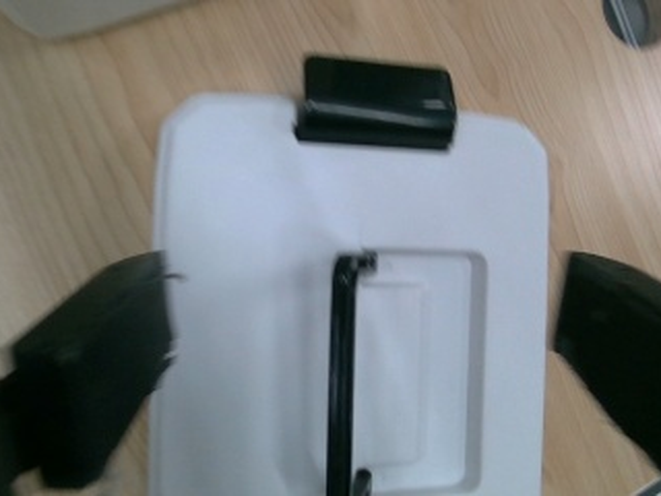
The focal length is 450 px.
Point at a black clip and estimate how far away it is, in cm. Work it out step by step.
Position in the image: (376, 102)
Edges: (304, 98), (455, 108)
Size in pixels = sqrt((455 - 304)^2 + (108 - 98)^2) = 151 px
Actual size: about 6.4 cm
Depth = focal length * actual size / size in pixels = 450 * 6.4 / 151 = 19.1 cm
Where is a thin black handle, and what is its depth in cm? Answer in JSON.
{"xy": [339, 373], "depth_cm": 18.3}
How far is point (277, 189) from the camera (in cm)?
18.8
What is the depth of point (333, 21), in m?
0.22
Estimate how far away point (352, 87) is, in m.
0.18
